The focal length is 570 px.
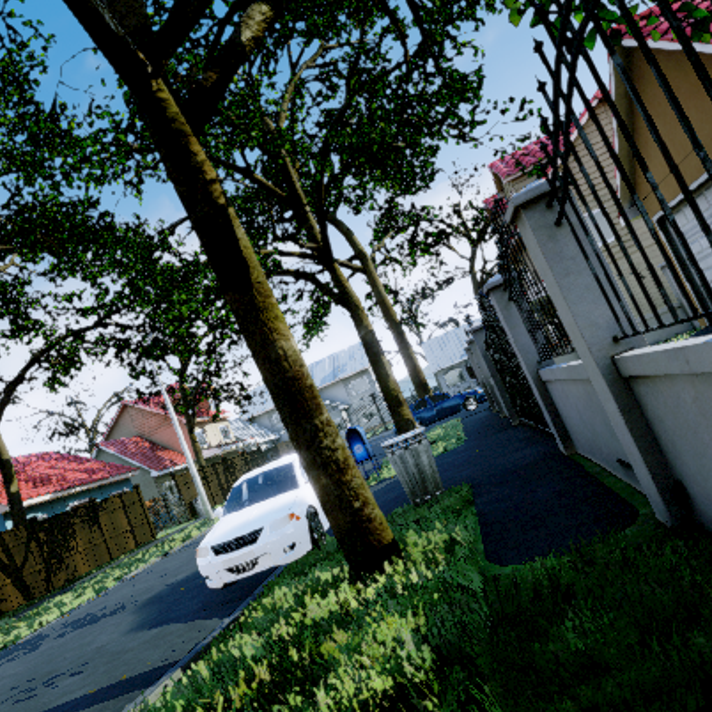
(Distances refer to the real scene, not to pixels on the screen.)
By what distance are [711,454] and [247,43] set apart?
5492 mm

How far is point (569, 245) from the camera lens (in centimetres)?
418

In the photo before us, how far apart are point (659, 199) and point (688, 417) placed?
129 centimetres

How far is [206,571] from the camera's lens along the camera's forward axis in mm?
7517

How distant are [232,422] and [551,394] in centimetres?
5248

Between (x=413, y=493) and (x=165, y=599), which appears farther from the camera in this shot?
(x=165, y=599)

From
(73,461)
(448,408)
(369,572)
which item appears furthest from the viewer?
(73,461)

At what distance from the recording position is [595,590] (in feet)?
10.9

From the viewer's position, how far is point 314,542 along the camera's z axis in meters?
7.82

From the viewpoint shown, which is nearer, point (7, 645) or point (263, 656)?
point (263, 656)

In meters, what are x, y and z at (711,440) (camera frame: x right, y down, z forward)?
(1.78, 0.43, 3.08)

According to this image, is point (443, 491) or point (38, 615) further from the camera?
point (38, 615)

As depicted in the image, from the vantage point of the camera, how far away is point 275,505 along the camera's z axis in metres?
8.01

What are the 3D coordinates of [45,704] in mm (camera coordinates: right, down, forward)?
(-3340, 3726, 5666)

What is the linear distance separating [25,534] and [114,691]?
624 inches

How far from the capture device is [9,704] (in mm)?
6193

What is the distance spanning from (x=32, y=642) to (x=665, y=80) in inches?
496

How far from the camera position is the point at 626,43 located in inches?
411

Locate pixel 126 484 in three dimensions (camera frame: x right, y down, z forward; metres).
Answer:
(-13.72, 7.63, 32.18)

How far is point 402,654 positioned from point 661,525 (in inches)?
81.6

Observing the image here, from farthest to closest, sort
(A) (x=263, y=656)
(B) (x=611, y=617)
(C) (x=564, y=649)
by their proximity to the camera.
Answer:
(A) (x=263, y=656), (B) (x=611, y=617), (C) (x=564, y=649)

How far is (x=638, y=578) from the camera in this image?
341 cm

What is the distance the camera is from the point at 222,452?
42418 millimetres
